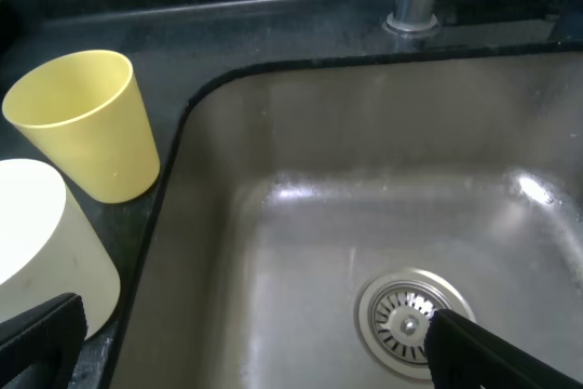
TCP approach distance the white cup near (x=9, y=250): 1.5 in.
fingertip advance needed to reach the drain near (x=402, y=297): 8.6 in.
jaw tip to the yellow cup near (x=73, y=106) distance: 8.5 in.
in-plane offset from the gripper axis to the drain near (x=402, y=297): Right by 6.2 in, down by 8.1 in.
